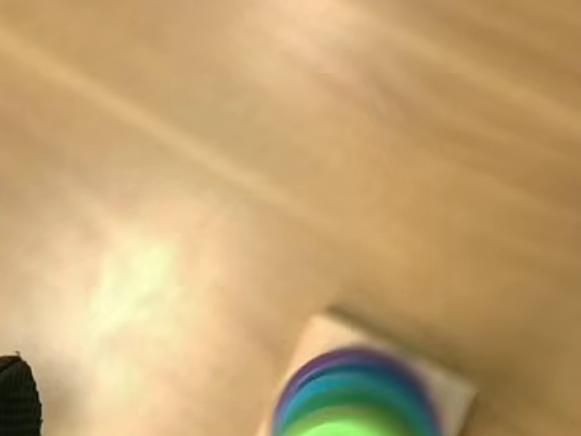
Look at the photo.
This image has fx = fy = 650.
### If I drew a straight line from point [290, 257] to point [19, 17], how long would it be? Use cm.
About 21 centimetres.

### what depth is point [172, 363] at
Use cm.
About 34 centimetres.

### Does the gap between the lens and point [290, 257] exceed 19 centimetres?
Yes.

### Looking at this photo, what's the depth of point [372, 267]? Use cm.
About 33 centimetres.

